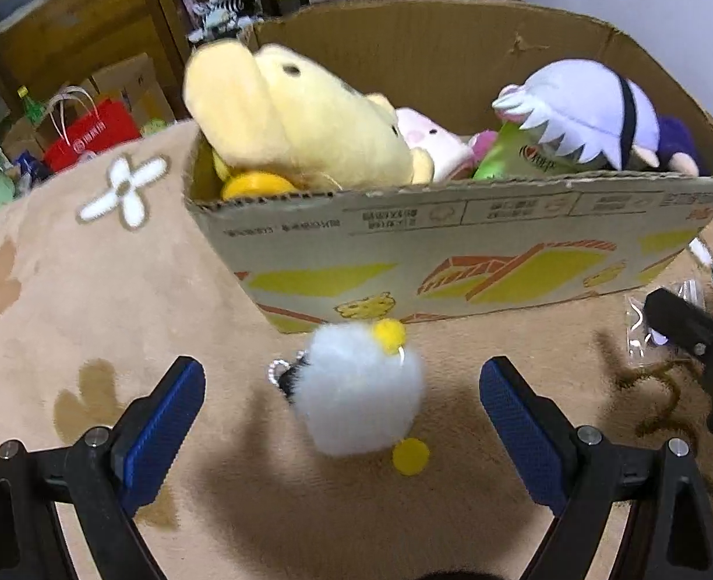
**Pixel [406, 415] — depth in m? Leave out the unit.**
0.139

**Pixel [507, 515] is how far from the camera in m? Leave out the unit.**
0.138

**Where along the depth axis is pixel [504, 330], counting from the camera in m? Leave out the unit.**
0.180

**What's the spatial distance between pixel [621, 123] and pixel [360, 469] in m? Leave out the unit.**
0.184

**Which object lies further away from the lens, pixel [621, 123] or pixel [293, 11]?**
pixel [293, 11]

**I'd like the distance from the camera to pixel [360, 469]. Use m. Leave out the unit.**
0.155

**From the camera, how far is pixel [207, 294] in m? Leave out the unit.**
0.201

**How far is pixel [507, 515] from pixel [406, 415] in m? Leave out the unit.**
0.080

